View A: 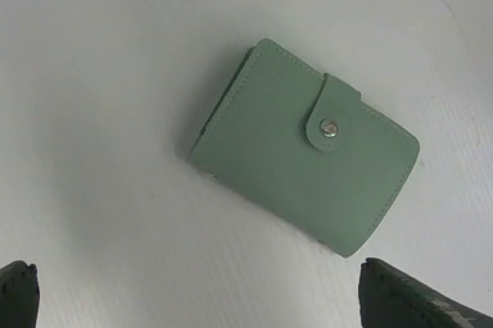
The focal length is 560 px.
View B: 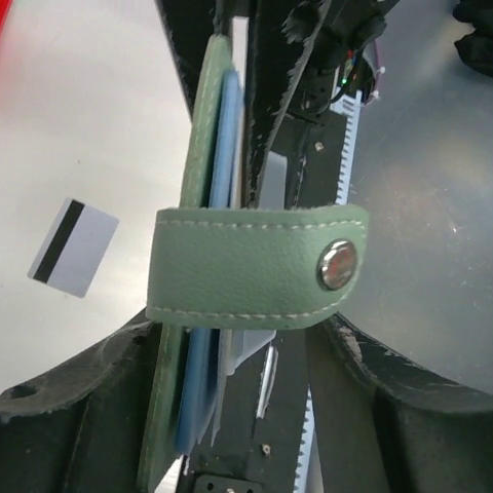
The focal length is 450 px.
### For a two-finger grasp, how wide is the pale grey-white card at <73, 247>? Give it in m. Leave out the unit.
0.054

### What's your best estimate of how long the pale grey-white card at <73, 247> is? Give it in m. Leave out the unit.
0.085

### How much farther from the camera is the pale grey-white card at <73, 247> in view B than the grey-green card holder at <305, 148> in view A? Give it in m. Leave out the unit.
0.134

